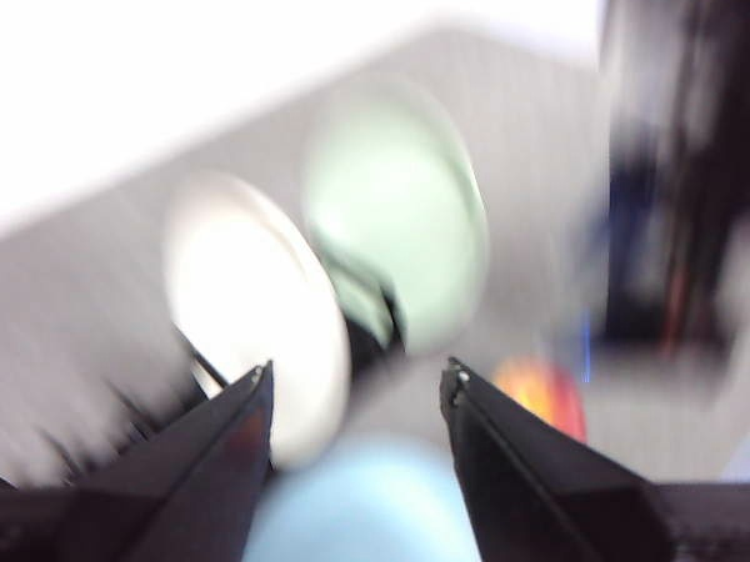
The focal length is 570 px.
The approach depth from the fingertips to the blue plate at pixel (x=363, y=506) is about 23.6cm.
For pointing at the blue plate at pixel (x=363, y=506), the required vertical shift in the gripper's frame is down.
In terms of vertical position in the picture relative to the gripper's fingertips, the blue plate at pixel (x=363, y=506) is further down.
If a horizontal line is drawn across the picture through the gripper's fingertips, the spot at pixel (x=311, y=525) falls below it.
